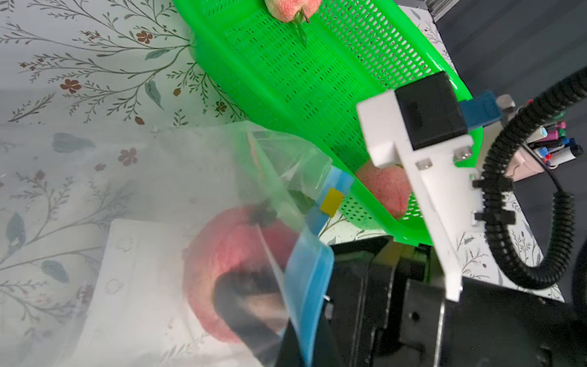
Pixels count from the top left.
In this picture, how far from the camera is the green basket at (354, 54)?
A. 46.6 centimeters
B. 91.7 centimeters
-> A. 46.6 centimeters
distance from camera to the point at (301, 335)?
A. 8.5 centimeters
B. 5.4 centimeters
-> A. 8.5 centimeters
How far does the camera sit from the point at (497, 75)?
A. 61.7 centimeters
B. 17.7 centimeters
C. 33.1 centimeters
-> A. 61.7 centimeters
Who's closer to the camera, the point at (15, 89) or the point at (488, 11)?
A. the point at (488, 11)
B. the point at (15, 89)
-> B. the point at (15, 89)
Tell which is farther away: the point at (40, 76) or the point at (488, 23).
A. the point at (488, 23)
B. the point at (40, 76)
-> A. the point at (488, 23)
